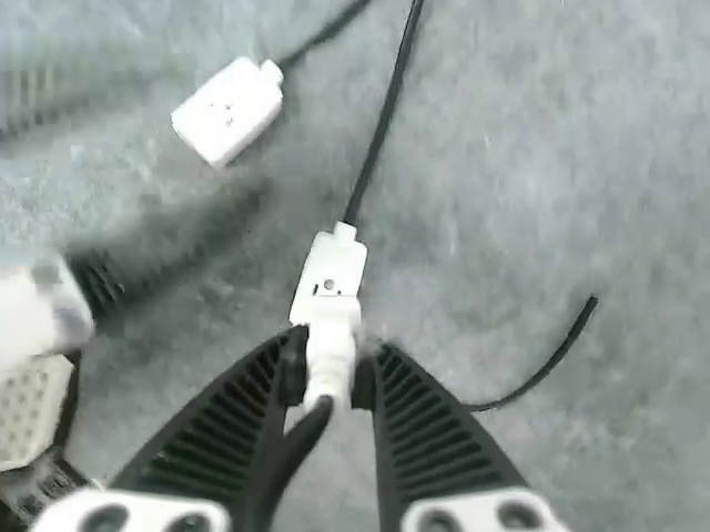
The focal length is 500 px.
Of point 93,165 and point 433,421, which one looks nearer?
point 433,421

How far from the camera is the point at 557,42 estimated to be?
27.3 centimetres

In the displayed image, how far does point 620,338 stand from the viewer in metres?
0.28

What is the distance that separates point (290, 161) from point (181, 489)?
0.21 metres

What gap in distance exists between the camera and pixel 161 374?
271 mm

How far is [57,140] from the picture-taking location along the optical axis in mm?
261

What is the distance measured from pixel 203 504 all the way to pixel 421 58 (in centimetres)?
25.1

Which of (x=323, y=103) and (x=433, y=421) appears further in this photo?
(x=323, y=103)

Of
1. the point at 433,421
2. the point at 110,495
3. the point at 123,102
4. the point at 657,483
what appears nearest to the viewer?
the point at 110,495

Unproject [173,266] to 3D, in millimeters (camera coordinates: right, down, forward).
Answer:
(-103, 0, 267)

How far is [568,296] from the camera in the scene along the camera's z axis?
0.916 feet

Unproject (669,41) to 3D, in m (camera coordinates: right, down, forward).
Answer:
(0.168, -0.125, 0.277)

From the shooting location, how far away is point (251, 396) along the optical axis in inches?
4.12

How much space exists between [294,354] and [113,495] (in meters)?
0.05

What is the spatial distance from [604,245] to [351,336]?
0.21m

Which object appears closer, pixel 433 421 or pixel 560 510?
pixel 433 421

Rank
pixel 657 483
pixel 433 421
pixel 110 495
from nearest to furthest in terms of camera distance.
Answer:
pixel 110 495 → pixel 433 421 → pixel 657 483

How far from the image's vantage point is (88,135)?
26.2cm

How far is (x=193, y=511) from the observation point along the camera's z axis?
7.1cm

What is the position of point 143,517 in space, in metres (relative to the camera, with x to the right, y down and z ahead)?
(-0.030, 0.034, 0.068)

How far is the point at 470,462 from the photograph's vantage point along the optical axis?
88 mm

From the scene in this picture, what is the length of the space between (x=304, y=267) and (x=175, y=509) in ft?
0.62

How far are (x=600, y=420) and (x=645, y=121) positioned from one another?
16.9 centimetres
